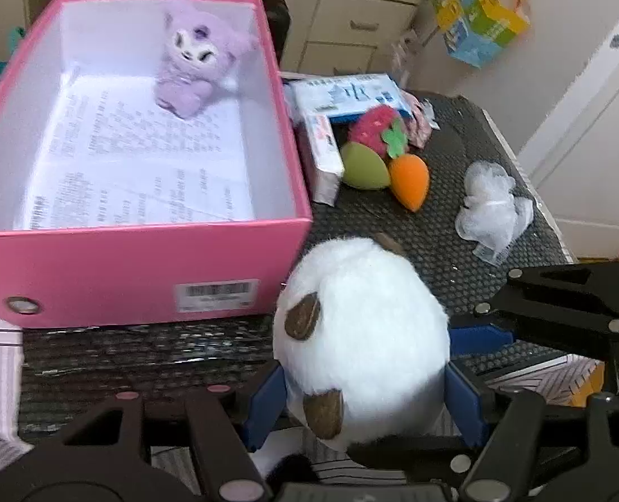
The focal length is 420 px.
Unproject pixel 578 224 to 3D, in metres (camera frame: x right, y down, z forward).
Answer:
(0.903, -0.102, 1.211)

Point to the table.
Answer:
(434, 257)

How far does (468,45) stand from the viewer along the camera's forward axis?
884 millimetres

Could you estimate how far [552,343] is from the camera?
0.159 m

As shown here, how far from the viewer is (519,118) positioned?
89.1 cm

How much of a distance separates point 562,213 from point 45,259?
1349 mm

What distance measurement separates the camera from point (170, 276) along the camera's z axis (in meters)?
0.226

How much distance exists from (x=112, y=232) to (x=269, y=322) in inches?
5.65

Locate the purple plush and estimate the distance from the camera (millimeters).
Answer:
(198,60), 344 millimeters

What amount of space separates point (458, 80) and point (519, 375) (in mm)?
1010

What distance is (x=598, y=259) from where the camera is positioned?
148.2cm

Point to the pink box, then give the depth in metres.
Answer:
(131, 262), 0.206 metres

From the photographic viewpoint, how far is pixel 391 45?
1277 mm

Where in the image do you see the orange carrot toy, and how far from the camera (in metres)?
(409, 183), 0.382 metres

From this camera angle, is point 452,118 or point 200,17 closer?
point 200,17

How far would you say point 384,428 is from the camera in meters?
0.135

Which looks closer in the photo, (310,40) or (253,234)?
(253,234)

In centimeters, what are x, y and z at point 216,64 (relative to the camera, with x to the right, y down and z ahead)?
(-8.8, -16.8, 34.7)

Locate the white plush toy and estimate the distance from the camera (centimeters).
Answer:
(362,341), 13.6 centimeters

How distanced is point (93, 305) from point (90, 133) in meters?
0.197

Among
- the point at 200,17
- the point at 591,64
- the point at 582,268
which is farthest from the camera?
the point at 591,64

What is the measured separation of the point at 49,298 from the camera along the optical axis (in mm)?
217
